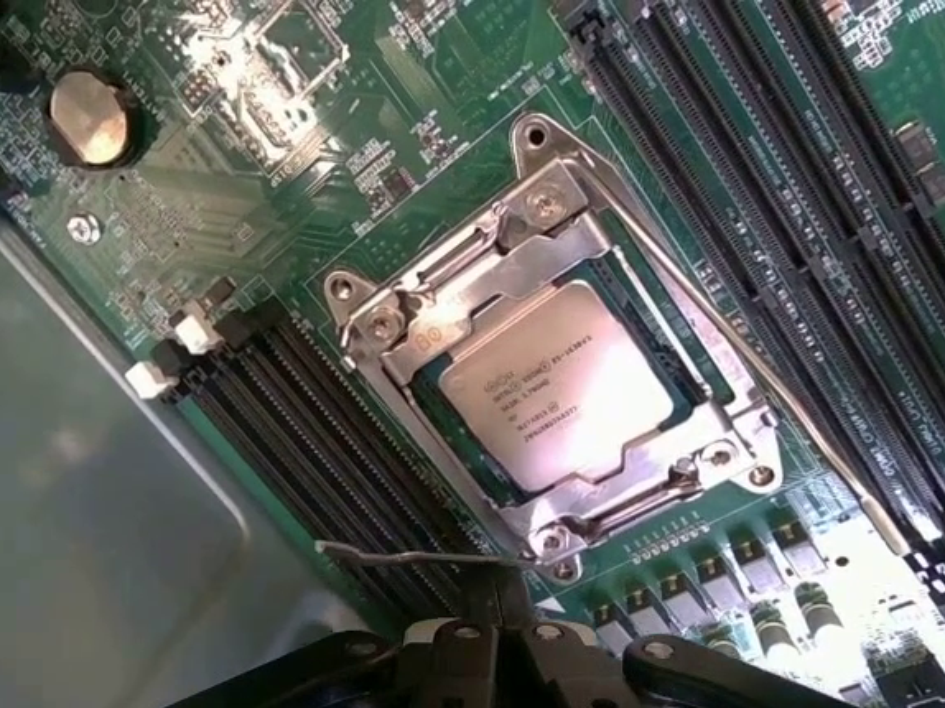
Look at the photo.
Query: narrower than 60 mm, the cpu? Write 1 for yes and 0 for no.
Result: 1
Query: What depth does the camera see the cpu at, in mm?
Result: 147
